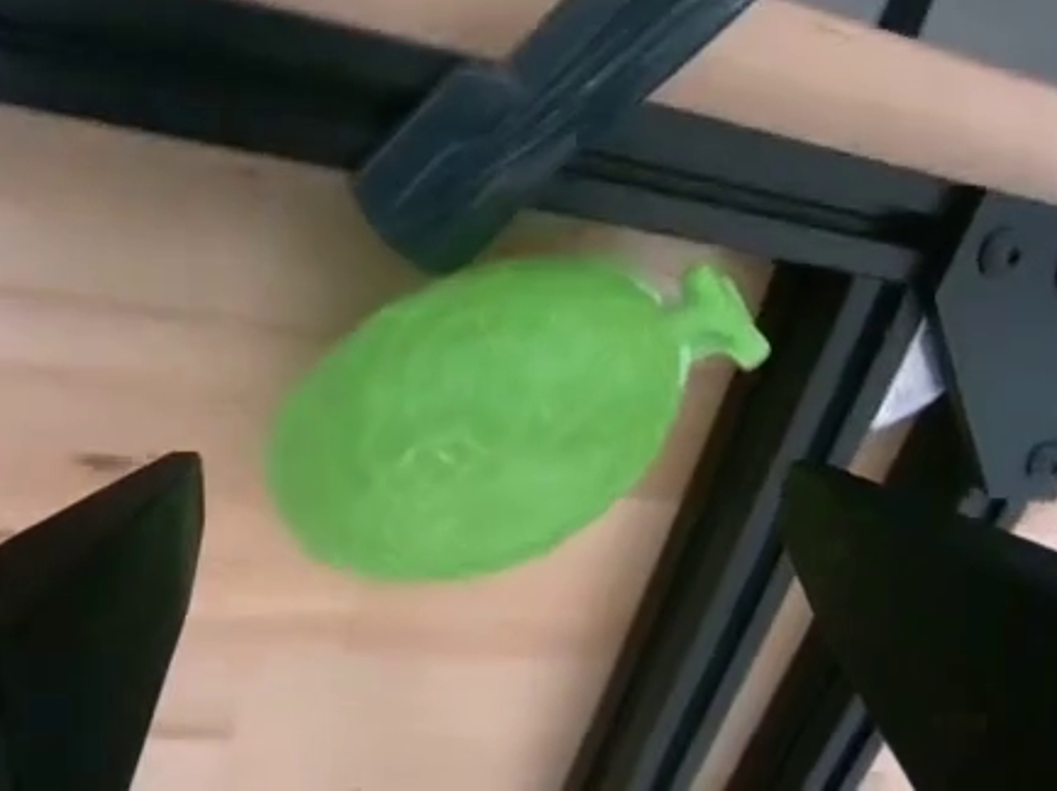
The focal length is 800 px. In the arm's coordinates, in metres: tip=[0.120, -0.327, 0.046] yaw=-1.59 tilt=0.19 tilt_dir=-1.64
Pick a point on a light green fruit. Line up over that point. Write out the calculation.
Light green fruit: pixel (469, 413)
Where the gripper would land: (473, 456)
Gap right in the picture: about 0.000 m
Gap up in the picture: about 0.006 m
Picture right, in the arm's axes = (cos(yaw), sin(yaw)) = (cos(-1.59), sin(-1.59)) = (-0.019, -1.000)
Picture up, in the arm's axes = (-sin(yaw), cos(yaw)) = (1.000, -0.019)
Move = gap right * picture right + gap up * picture up = 0.000 * (-0.019, -1.000) + 0.006 * (1.000, -0.019) = (0.006, 0.000) m
New position = tip + move = (0.120, -0.327) + (0.006, 0.000) = (0.126, -0.327) m
Distance to move = sqrt(0.006^2 + 0.000^2) = 0.006 m
Lined up before the move (within 0.02 m)? 0.006 < 0.02, so yes
